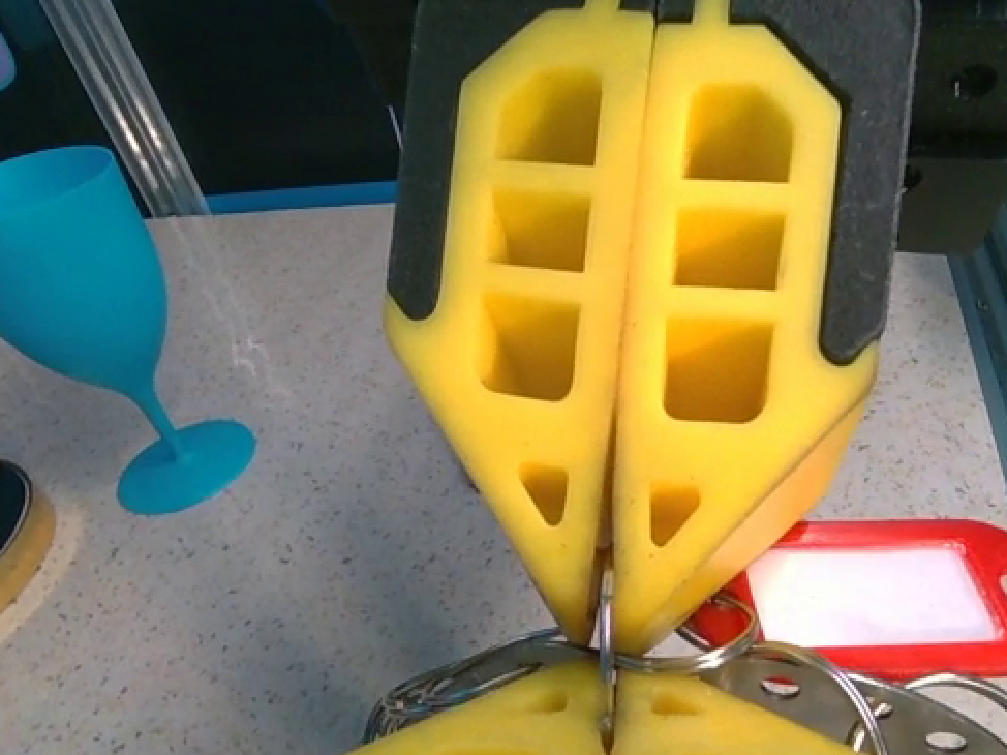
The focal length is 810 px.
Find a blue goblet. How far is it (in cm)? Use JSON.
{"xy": [46, 247], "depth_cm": 32.1}
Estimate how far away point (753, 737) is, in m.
0.07
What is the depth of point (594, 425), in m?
0.08
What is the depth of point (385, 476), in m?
0.41
